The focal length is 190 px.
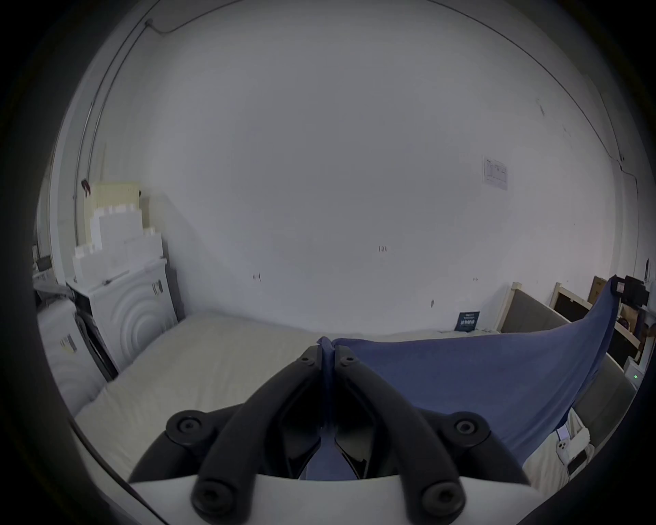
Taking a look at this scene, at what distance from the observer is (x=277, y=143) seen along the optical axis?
31.62 inches

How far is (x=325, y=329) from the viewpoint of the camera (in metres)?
1.040

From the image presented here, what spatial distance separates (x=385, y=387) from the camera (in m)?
0.066

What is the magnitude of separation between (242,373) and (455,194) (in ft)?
4.197

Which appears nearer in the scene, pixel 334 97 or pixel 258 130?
pixel 334 97

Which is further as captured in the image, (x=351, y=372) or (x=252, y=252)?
(x=252, y=252)

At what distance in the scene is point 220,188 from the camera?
2.877 ft

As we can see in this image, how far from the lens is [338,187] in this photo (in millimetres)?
849

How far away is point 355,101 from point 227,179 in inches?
29.82

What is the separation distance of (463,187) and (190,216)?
59.80 inches

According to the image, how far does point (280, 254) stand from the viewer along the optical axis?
0.951 meters

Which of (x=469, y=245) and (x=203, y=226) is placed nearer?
(x=469, y=245)

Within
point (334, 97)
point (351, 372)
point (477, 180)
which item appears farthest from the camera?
point (477, 180)

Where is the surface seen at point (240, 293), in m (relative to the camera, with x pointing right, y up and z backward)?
(-0.504, -0.172, -1.026)

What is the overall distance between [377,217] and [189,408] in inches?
43.10

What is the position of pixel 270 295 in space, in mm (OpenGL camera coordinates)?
(-316, -173, -1013)

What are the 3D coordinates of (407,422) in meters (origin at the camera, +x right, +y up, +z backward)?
(0.025, -0.051, -0.045)

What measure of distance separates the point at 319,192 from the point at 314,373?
869mm

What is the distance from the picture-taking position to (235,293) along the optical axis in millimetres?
1028

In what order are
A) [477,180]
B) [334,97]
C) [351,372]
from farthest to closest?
[477,180], [334,97], [351,372]

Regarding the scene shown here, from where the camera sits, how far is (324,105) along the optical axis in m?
0.735

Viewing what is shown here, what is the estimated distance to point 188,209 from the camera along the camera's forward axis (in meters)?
0.916

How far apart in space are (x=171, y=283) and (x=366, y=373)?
1486mm
